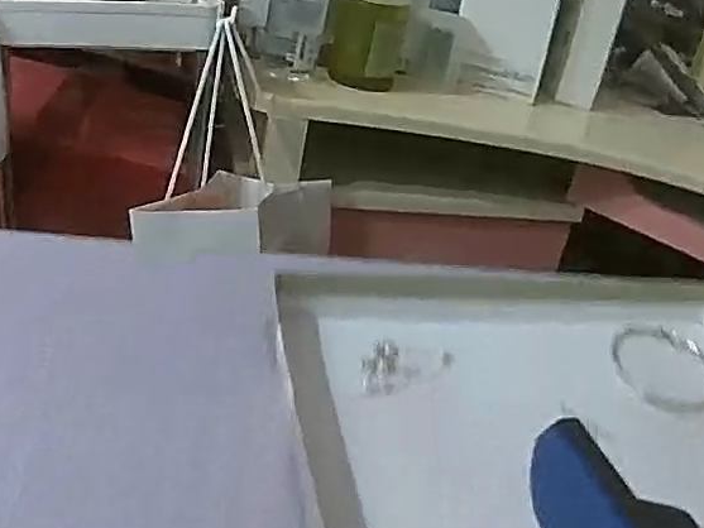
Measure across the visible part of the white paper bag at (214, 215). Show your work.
Actual size ≈ 19.8 cm
Edge pixels: (130, 220), (331, 210)
Size in the image = √((331 − 130)² + (220 − 210)²) = 201 px
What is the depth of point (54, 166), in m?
0.724
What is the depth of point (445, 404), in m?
0.363
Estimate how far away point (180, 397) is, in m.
0.350
